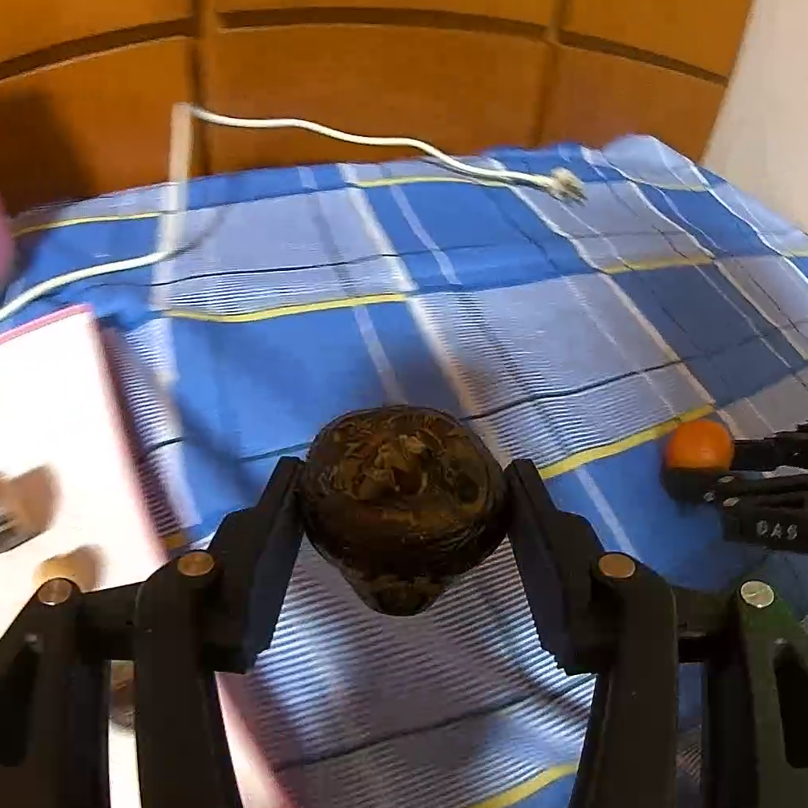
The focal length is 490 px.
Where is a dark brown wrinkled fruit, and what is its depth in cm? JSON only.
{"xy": [405, 502], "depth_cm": 9.6}
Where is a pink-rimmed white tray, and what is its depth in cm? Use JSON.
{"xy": [8, 390], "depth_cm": 23.1}
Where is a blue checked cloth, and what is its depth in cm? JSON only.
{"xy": [489, 302], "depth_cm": 34.9}
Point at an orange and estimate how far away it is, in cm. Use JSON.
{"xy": [697, 444], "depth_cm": 23.4}
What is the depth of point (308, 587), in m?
0.18
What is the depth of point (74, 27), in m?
0.30
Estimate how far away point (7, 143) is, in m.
0.34
